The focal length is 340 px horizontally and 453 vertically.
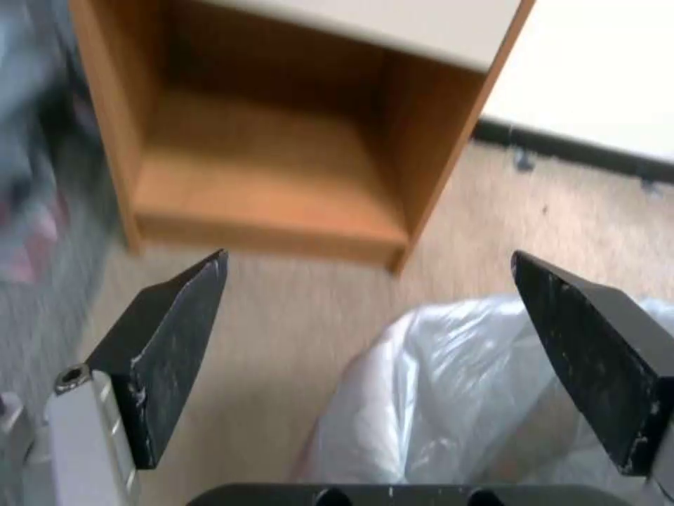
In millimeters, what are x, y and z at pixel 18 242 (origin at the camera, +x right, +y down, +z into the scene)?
(-392, -10, 421)

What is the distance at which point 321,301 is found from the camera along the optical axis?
507 millimetres

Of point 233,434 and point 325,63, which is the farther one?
point 325,63

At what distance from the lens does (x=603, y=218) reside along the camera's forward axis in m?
0.834

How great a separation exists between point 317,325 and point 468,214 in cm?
38.9

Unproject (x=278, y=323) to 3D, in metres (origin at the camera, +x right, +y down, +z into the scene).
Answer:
(-0.081, 0.072, 0.475)

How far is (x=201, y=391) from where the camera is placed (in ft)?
1.348

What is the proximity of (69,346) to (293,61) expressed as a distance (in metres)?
0.481

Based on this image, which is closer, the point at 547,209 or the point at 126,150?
the point at 126,150

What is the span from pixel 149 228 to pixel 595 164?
108.7 cm

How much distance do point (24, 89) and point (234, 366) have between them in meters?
0.310

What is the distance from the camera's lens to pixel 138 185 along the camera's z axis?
1.427 ft

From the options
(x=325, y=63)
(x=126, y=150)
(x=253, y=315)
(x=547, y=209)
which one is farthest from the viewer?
(x=547, y=209)

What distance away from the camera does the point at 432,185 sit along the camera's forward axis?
0.453 m

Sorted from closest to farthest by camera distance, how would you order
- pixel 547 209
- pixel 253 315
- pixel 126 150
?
pixel 126 150 < pixel 253 315 < pixel 547 209

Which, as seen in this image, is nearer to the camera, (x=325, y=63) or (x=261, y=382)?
(x=261, y=382)

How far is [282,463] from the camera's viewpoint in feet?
1.313

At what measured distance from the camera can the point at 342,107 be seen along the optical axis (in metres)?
0.626

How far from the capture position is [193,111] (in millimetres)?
524

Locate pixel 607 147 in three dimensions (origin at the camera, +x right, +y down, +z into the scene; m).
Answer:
(0.719, -0.211, 0.910)

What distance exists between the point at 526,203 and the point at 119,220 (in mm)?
796

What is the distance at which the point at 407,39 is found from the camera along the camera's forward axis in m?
0.318

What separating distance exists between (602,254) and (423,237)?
0.456 metres
